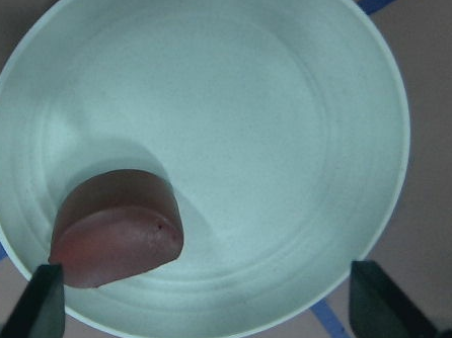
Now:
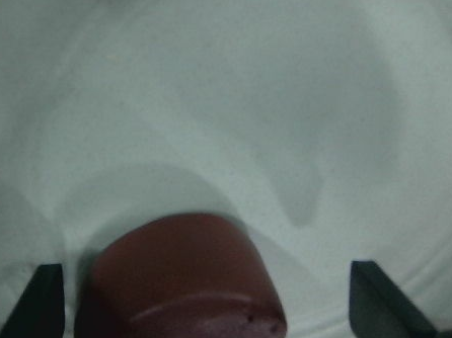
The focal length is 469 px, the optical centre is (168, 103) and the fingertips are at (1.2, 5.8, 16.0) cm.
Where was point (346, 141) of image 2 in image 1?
[240, 138]
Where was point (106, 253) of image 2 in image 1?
[80, 186]
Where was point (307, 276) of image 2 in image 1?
[211, 233]
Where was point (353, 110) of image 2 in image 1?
[245, 119]
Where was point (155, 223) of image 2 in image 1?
[111, 171]
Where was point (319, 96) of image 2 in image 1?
[224, 107]
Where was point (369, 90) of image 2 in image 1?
[255, 108]
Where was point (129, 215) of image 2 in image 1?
[98, 166]
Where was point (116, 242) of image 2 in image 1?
[85, 181]
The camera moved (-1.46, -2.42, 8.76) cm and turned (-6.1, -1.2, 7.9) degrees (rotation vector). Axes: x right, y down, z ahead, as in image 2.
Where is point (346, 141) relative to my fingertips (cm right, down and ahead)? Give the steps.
Match in image 1: (240, 138)
Lens distortion: small
With the camera's turn undone = (240, 138) rotated by (6.1, 1.2, -7.9) degrees = (251, 77)
Shift in x = 251 - 346 = -95 px
Pixels from centre = 251 - 168 = 83 px
Depth = (focal length * move right - pixels from centre * move ahead) / shift = (469 * (-1.46) - 83 * 8.76) / (-95) = (-684.74 - 727.08) / (-95) = -1411.82 / (-95) = 14.9 cm
Right of the camera = (x - centre x) * depth / focal length = (346 - 168) * 14.9 / 469 = 5.7 cm
Down from the camera = (y - centre y) * depth / focal length = (141 - 103) * 14.9 / 469 = 1.2 cm
Offset = (right, down, depth) - fingertips = (5.7, 1.2, 14.9) - (1.2, 5.8, 16.0) = (4.5, -4.6, -1.1) cm
If I closed now, would that point be between the fingertips? no
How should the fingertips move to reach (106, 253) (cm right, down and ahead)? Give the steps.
Match in image 1: (80, 186)
Lens distortion: small
With the camera's turn undone = (80, 186) rotated by (6.1, 1.2, -7.9) degrees = (100, 146)
Shift in y = 146 - 253 = -107 px
Pixels from centre = 146 - 103 = 43 px
Depth = (focal length * move down - pixels from centre * move ahead) / shift = (469 * (-2.42) - 43 * 8.76) / (-107) = (-1134.98 - 376.68) / (-107) = -1511.66 / (-107) = 14.1 cm
Right of the camera = (x - centre x) * depth / focal length = (106 - 168) * 14.1 / 469 = -1.9 cm
Down from the camera = (y - centre y) * depth / focal length = (253 - 103) * 14.1 / 469 = 4.5 cm
Offset = (right, down, depth) - fingertips = (-1.9, 4.5, 14.1) - (1.2, 5.8, 16.0) = (-3.1, -1.3, -1.9) cm
If I closed now, would that point be between the fingertips? maybe
